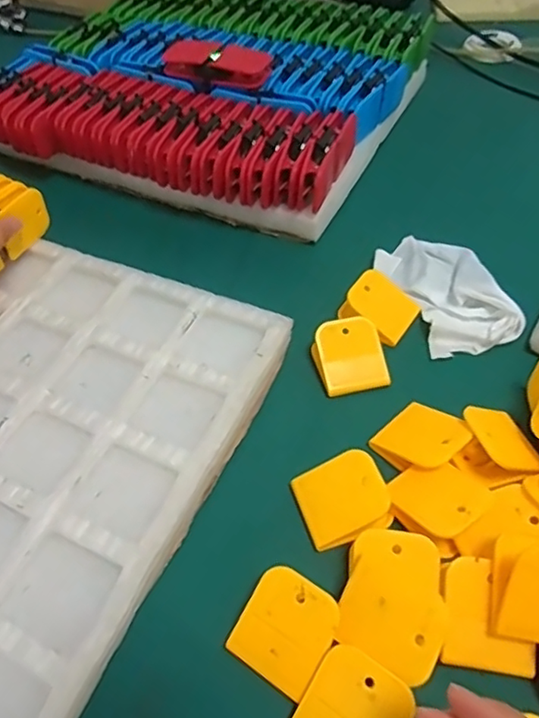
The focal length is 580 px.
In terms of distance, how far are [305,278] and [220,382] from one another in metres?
0.16

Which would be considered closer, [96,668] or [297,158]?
[96,668]

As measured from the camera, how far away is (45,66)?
63.5cm

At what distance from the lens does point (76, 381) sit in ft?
1.41

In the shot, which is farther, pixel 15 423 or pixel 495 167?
pixel 495 167

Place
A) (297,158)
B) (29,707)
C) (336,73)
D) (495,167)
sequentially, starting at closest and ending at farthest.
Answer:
(29,707), (297,158), (336,73), (495,167)

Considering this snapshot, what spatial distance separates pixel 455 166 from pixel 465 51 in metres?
0.22

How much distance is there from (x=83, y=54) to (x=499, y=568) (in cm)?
67.2

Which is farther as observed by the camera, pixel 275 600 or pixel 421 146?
pixel 421 146

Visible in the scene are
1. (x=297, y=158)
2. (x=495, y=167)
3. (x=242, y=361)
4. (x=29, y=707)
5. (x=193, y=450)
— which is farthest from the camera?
(x=495, y=167)

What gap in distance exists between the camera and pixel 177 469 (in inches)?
14.70

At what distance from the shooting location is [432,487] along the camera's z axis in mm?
377

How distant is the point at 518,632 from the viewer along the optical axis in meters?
0.32

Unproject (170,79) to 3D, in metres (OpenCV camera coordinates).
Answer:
(-0.108, -0.304, 0.616)

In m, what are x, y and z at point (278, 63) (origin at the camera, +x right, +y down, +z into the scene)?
(0.009, -0.322, 0.628)

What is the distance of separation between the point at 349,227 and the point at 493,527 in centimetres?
32.5

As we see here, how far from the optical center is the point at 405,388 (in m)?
0.45

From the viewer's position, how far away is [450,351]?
0.47 meters

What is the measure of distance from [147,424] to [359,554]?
0.16 meters

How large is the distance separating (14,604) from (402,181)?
0.56 meters

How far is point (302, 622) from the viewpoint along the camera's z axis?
1.063 ft

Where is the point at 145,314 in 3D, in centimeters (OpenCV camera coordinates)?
(-10.0, -3.6, 46.0)

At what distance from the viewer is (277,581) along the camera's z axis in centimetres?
33.3
